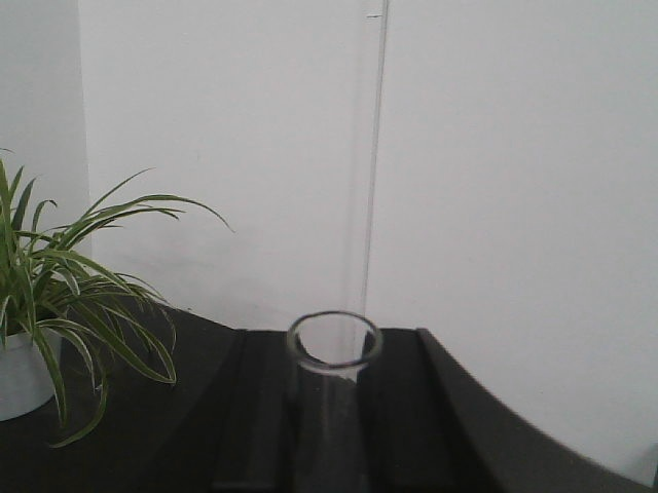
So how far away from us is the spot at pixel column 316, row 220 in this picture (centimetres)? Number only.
86.1

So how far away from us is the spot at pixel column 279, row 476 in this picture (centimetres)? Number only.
7.5

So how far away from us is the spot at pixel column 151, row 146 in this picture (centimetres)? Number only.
105.1

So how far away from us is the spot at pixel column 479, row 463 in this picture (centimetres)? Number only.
6.9

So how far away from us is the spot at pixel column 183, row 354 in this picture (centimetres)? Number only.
89.9

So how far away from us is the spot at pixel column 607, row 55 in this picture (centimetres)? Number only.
60.7

